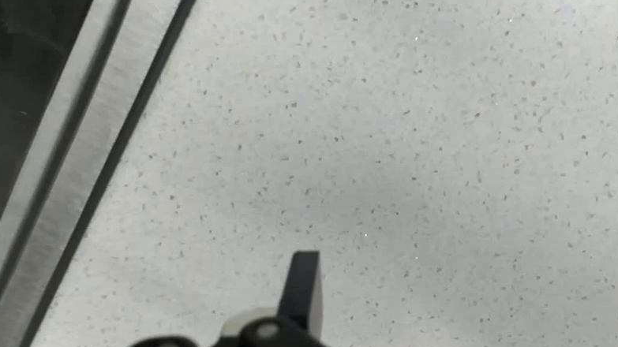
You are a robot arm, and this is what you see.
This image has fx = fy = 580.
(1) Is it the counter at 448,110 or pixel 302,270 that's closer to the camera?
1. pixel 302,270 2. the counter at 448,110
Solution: 1
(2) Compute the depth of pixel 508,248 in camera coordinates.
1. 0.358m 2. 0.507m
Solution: 1
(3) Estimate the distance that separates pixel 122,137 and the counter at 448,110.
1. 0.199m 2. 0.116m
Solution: 1
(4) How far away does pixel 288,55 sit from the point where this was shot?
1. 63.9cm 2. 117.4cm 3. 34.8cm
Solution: 3
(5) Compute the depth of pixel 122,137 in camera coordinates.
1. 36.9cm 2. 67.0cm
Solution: 1
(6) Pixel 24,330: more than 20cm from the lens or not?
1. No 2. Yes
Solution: 2
